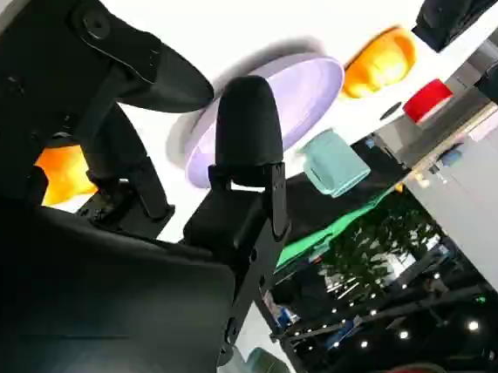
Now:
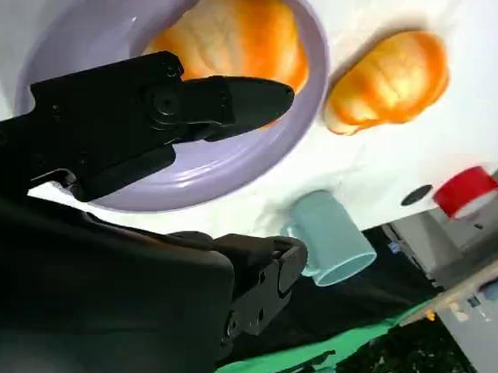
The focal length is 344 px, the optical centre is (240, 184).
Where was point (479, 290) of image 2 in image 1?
[438, 159]
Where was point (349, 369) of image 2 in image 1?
[336, 242]
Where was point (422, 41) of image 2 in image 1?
[400, 41]
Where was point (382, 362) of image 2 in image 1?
[360, 231]
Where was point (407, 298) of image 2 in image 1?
[384, 182]
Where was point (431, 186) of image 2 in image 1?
[401, 102]
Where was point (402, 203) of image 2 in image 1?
[381, 118]
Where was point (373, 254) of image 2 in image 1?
[368, 170]
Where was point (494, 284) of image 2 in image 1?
[450, 152]
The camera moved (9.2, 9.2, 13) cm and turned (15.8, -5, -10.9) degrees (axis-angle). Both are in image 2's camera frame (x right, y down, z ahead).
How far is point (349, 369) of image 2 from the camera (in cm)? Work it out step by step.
Match in image 1: (336, 242)
Lens distortion: small
Corrected for the turn = (336, 242) rotated by (-15.8, 5, 10.9) degrees = (356, 373)
Parallax in x = 356 − 349 = 7 px, too small to triangulate
Estimated depth ≈ 337.9 cm
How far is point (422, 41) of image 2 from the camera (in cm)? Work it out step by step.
Match in image 1: (400, 41)
Lens distortion: small
Corrected for the turn = (400, 41) rotated by (-15.8, 5, 10.9) degrees = (442, 173)
Parallax in y = 173 − 41 = 132 px
Pixels from centre = 173 − 184 = -11 px
Depth = (focal length × move down − pixels from centre × move ahead) ÷ parallax = (344 × 9.2 − (-11) × 13) ÷ 132 = (3164.8 − (-143)) ÷ 132 = 3307.8 ÷ 132 = 25.1 cm
